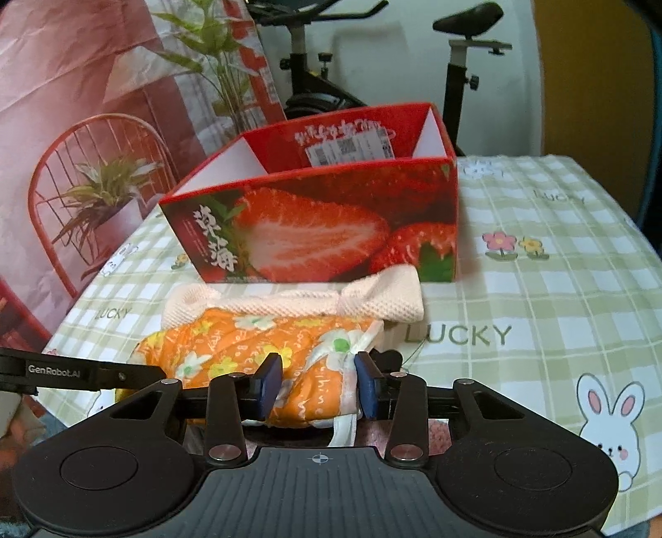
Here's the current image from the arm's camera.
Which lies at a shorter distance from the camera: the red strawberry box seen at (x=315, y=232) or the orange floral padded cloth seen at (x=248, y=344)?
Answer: Going with the orange floral padded cloth.
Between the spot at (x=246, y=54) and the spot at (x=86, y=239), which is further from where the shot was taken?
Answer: the spot at (x=246, y=54)
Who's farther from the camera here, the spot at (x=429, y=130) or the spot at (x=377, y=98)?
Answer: The spot at (x=377, y=98).
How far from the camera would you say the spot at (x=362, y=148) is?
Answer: I'd say 42.4 centimetres.
